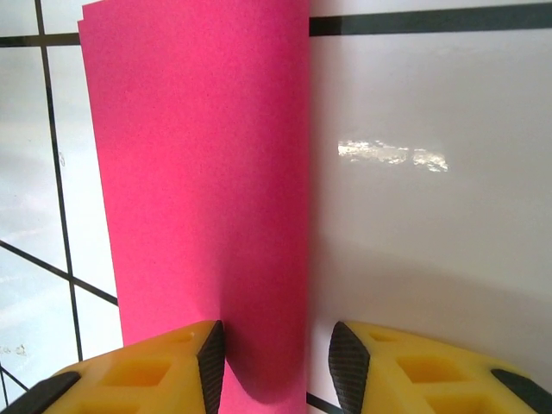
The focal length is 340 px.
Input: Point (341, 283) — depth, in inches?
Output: Roughly 3.4 in.
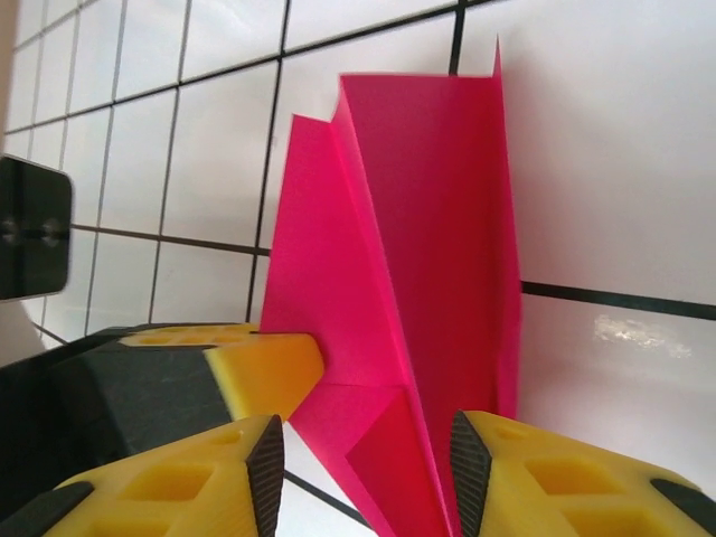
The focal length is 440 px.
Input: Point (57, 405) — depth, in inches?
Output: Roughly 5.0 in.
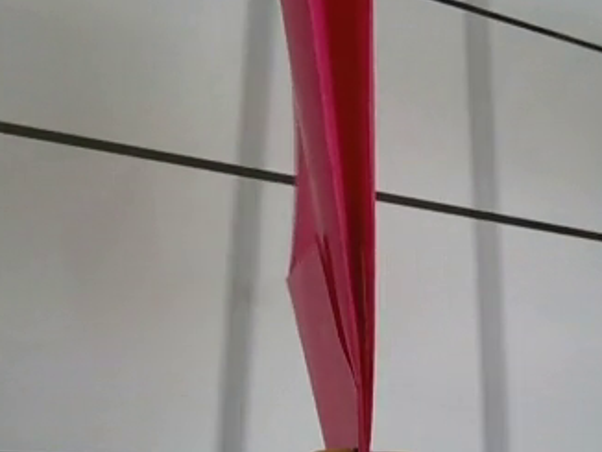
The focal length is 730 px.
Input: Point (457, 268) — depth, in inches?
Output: Roughly 11.1 in.
